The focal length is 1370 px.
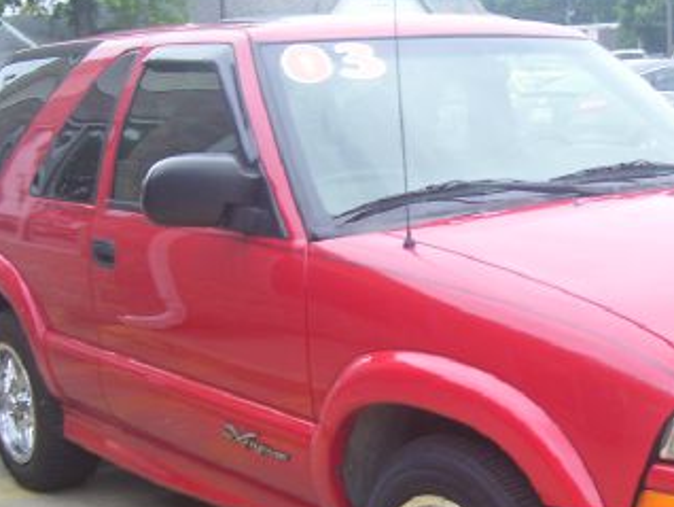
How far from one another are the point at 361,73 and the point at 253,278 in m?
0.75

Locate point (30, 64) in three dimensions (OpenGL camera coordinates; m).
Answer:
(-1.28, 0.79, -5.99)

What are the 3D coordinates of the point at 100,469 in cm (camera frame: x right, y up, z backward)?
(-103, -95, -611)

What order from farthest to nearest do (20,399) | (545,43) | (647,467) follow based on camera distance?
(20,399)
(545,43)
(647,467)

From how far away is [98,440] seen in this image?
5094mm

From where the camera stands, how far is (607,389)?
2.88 metres

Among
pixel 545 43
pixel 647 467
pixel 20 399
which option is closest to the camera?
pixel 647 467

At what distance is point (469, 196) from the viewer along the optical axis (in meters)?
3.92

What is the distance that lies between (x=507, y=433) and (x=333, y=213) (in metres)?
1.05

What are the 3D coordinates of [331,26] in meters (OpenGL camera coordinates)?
(-0.01, 0.72, -4.45)

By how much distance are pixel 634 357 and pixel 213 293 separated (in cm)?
162

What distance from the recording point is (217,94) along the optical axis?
171 inches

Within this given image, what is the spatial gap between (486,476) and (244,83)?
160 centimetres

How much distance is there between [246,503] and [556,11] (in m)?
32.3

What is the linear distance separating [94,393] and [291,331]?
4.64 feet

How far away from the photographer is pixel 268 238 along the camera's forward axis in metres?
3.91

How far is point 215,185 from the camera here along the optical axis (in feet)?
12.7

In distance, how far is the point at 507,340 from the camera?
311 centimetres

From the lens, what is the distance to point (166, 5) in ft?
170

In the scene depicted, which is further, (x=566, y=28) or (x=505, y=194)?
(x=566, y=28)

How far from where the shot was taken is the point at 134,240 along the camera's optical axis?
4586 millimetres

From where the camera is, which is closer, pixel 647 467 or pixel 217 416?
pixel 647 467

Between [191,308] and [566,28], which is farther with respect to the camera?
[566,28]
